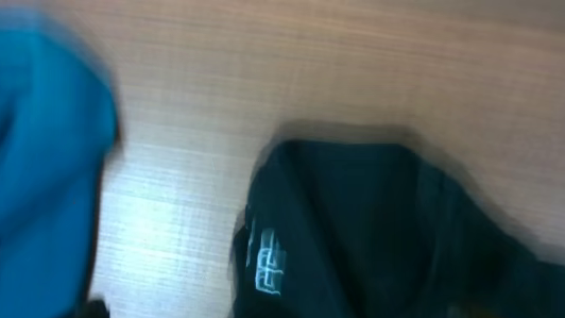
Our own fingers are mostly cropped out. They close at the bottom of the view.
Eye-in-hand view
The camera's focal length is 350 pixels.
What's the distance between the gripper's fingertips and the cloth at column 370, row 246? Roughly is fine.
10 cm
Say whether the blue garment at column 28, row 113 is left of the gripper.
yep
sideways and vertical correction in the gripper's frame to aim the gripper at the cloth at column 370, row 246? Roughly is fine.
5 cm to the right; 4 cm down
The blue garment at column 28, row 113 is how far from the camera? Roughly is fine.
20 cm
